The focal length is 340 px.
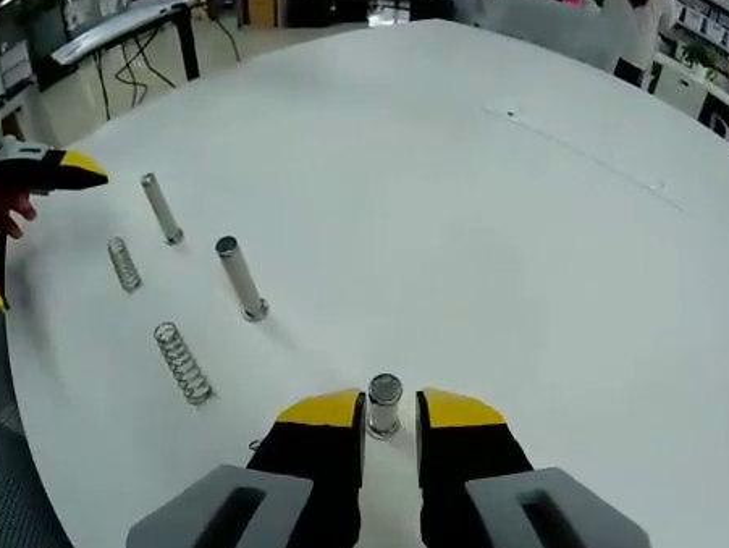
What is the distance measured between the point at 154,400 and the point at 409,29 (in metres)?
0.96

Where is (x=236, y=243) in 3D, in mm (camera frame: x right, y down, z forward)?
(-63, -14, 160)

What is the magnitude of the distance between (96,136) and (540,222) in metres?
0.61

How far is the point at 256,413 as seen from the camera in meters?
0.16

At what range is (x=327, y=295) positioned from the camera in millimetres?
211

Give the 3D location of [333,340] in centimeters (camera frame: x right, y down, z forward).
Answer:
(-1.7, 3.8, 19.2)

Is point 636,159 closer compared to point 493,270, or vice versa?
point 493,270

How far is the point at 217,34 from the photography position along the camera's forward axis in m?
3.32

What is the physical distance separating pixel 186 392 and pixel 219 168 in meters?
0.22

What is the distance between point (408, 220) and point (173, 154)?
0.903 feet

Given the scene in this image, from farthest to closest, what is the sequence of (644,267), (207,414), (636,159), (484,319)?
(636,159)
(644,267)
(484,319)
(207,414)

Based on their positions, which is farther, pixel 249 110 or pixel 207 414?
pixel 249 110

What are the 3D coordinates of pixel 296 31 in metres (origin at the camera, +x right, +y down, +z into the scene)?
(-0.924, -3.119, 3.582)

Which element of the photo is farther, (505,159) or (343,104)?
(343,104)

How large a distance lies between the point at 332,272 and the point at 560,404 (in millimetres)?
163

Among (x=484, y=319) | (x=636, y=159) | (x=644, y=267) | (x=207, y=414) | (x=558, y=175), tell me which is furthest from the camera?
(x=636, y=159)

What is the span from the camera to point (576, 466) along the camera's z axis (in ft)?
0.45

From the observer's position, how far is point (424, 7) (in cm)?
318.5

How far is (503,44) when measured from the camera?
0.71m

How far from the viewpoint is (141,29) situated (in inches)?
14.95

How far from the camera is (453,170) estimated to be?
0.982ft

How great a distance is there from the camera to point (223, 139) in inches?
13.40

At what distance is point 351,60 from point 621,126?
1.612 ft
